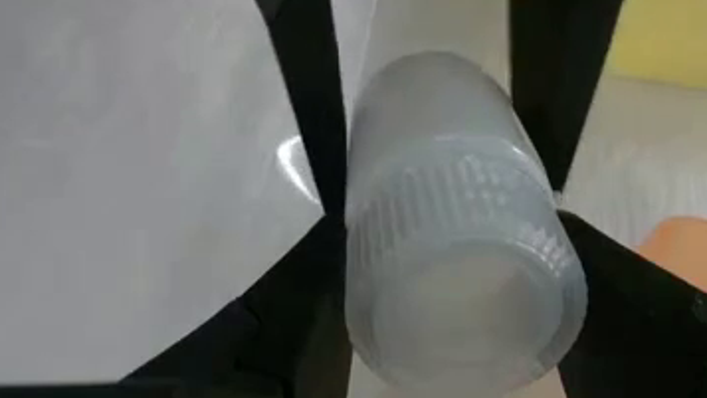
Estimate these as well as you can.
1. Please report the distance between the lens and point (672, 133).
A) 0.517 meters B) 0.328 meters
B) 0.328 meters
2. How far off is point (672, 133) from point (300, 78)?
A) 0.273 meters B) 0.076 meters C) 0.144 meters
A) 0.273 meters
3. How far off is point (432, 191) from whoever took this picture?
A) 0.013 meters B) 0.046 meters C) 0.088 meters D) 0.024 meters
C) 0.088 meters
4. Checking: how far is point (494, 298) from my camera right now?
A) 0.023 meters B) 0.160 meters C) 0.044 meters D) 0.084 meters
D) 0.084 meters
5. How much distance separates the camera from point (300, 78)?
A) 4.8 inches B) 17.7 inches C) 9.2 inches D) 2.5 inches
A) 4.8 inches
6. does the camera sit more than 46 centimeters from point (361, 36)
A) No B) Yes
A) No
